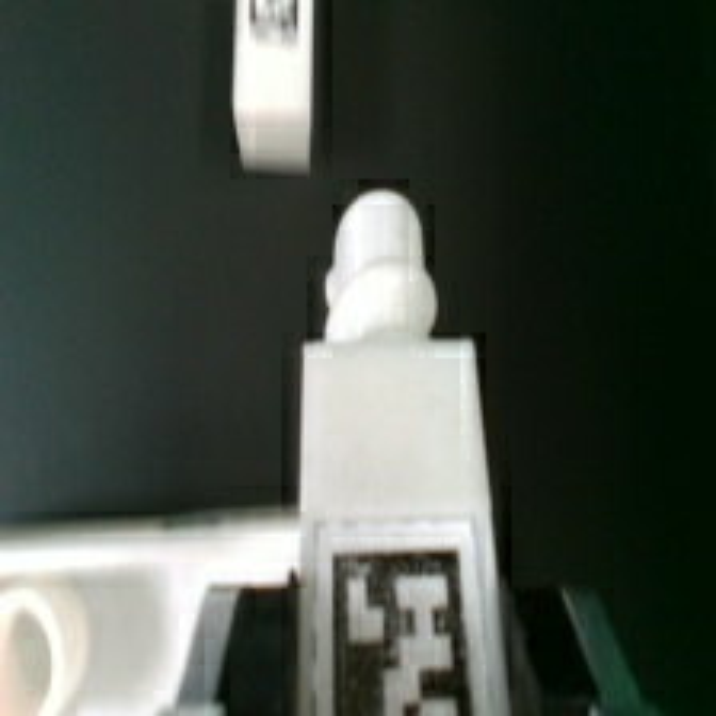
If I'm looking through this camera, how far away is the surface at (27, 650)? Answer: 199 mm
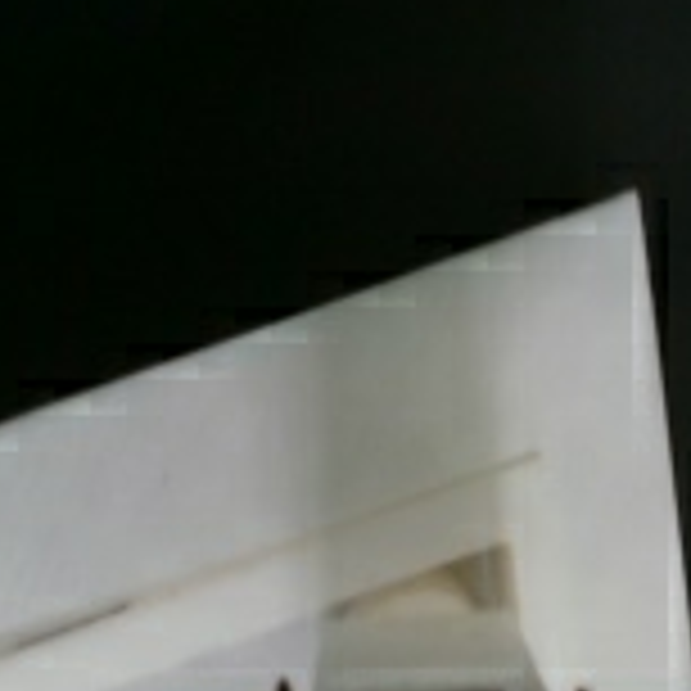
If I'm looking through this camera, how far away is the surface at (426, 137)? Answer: 139 mm
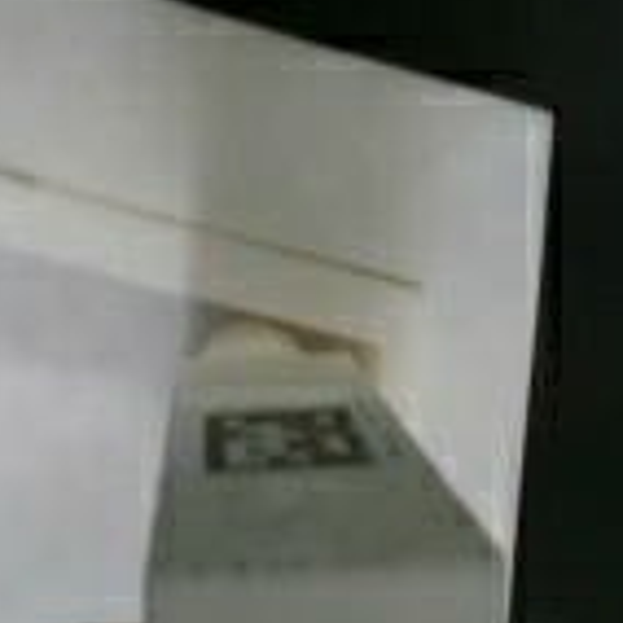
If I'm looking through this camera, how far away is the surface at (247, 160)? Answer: 117 mm
